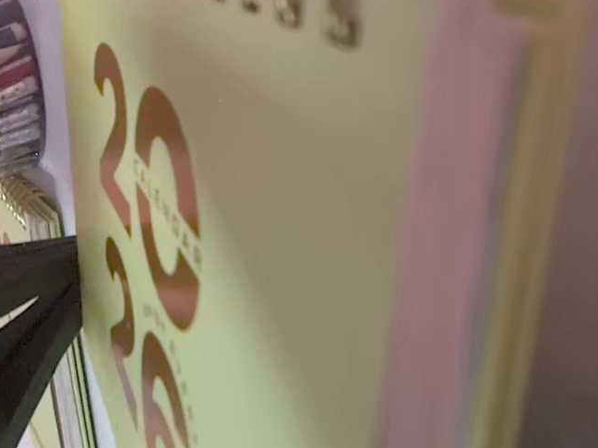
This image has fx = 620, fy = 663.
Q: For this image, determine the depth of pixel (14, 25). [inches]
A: Around 9.4 inches
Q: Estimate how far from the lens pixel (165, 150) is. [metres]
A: Around 0.122 metres
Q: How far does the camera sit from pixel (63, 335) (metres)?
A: Around 0.214 metres
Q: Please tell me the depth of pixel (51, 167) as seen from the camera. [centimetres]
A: Around 26.3 centimetres
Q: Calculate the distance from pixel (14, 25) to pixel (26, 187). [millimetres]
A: Around 75 millimetres
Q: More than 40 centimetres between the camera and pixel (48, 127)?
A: No
